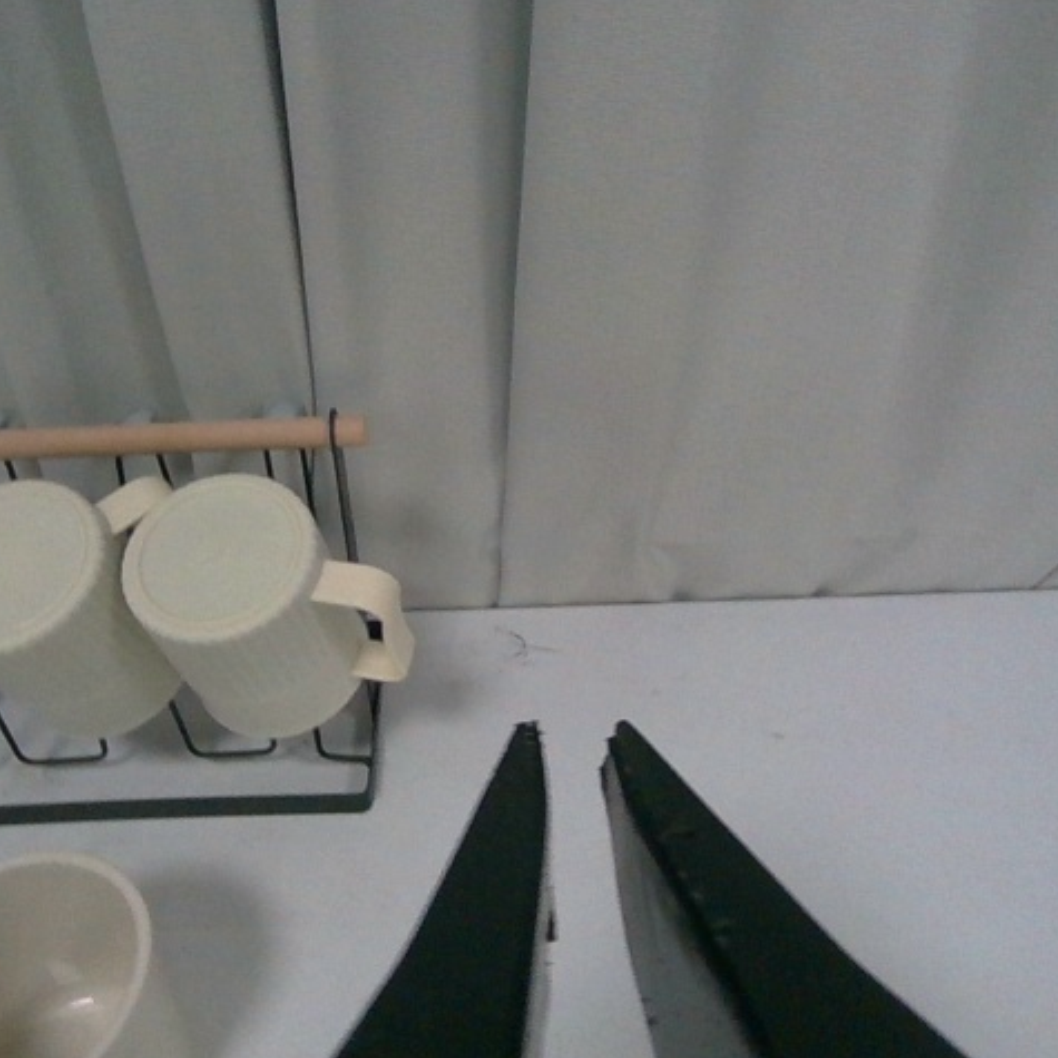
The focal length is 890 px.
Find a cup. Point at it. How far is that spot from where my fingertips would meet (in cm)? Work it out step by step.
Where the fingertips would meet: pixel (534, 740), depth ≈ 10.0 cm
Cup: pixel (232, 584), depth ≈ 32.3 cm
Forward = object depth - fingertip depth = 32.3 - 10.0 = 22.3 cm
Right of the fingertips ≈ -9.2 cm
Down from the fingertips ≈ -0.7 cm
Total distance = √(forward² + right² + down²) = √(22.3² + (-9.2)² + (-0.7)²) = 24.1 cm
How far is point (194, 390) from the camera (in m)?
0.44
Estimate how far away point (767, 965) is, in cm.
6.4
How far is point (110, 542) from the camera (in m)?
0.34
